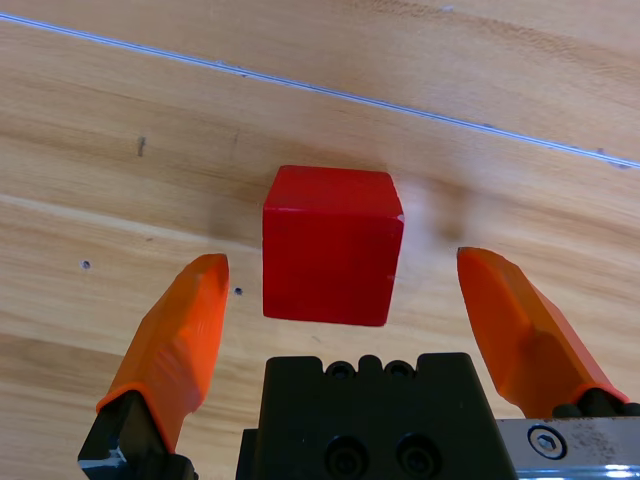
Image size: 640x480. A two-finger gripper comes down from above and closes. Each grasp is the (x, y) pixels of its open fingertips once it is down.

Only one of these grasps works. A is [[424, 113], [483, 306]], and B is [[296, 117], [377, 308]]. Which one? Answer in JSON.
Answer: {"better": "B", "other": "slips"}

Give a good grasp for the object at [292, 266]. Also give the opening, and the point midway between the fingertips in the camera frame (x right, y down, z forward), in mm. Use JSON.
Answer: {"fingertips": [[244, 218], [416, 235]], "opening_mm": 63, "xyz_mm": [4, -6, 144]}

